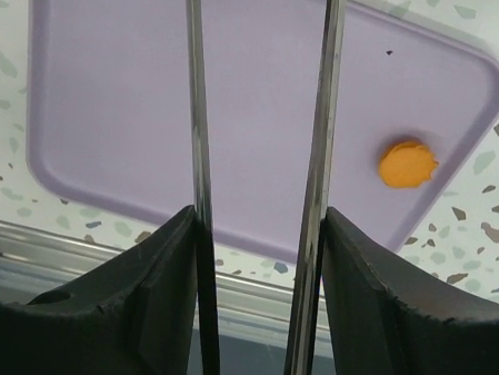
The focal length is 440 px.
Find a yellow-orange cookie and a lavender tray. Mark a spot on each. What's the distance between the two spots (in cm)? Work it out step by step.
Yellow-orange cookie: at (407, 165), depth ≈ 31.0 cm
Lavender tray: at (108, 81), depth ≈ 30.5 cm
Gap across the image ≈ 21.9 cm
Depth gap = 31.0 − 30.5 = 0.5 cm
Straight-line distance = √(gap across the image² + depth gap²) = √(21.9² + 0.5²) = 21.9 cm
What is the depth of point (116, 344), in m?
0.062
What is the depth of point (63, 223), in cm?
39.2
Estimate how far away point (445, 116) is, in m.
0.303
